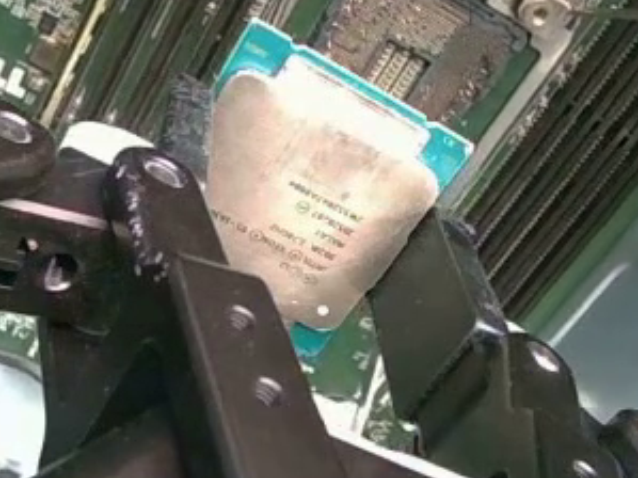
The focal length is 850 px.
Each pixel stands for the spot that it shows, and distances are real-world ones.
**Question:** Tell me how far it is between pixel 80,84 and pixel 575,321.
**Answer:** 170 mm

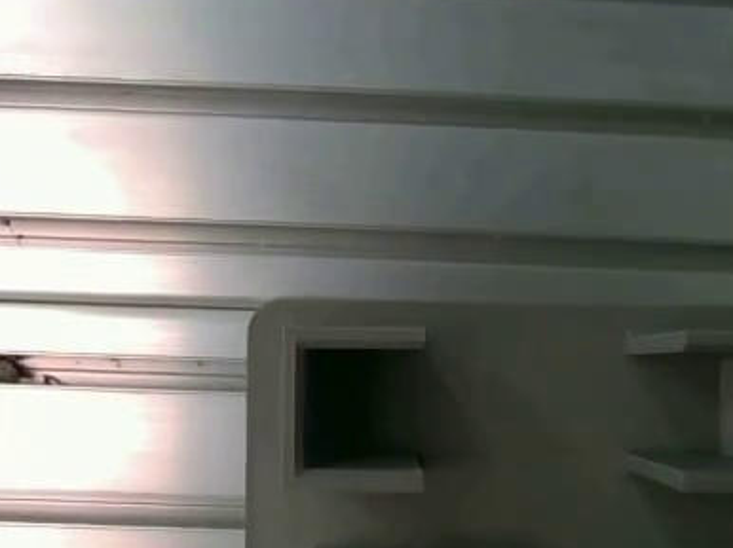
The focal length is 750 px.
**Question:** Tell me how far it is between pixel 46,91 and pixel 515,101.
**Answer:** 136 mm

